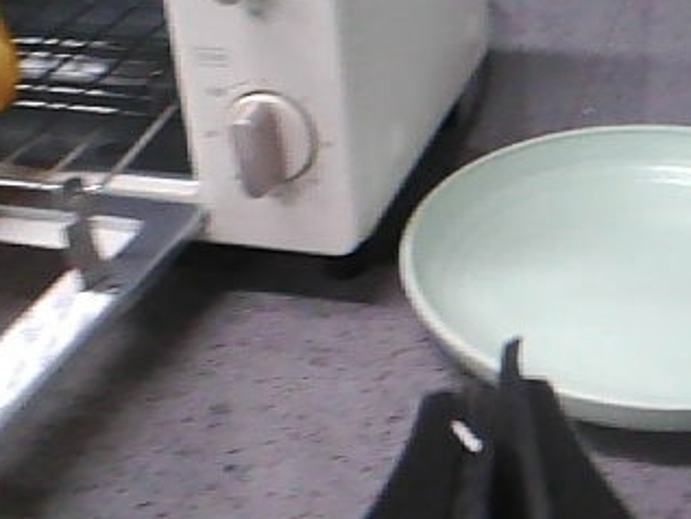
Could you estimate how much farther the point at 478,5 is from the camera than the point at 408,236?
Approximately 11.8 centimeters

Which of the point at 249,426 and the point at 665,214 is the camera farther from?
The point at 665,214

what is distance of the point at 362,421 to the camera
Approximately 38.3 centimeters

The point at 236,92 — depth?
Approximately 39.7 centimeters

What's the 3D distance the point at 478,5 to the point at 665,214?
Approximately 15.6 centimeters

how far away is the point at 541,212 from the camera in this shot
Approximately 46.8 centimeters

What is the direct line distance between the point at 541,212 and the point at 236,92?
Approximately 15.1 centimeters

